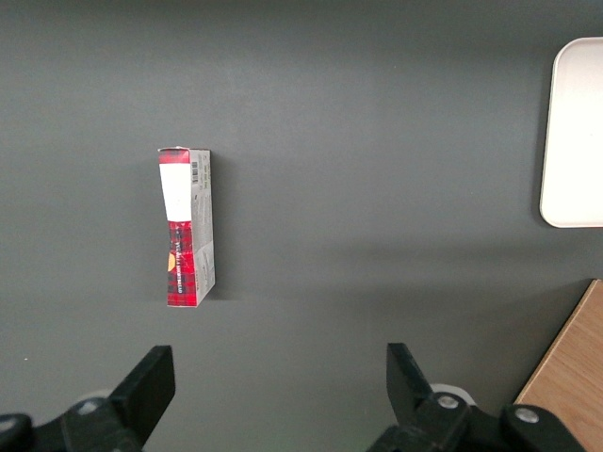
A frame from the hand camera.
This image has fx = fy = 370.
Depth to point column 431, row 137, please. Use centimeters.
52.8 cm

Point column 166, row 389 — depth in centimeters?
13.3 cm

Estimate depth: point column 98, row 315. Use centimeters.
57.9 cm

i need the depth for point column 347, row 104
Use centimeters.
52.0 cm

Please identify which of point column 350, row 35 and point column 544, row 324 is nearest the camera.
Point column 350, row 35

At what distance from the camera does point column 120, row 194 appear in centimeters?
54.1 cm

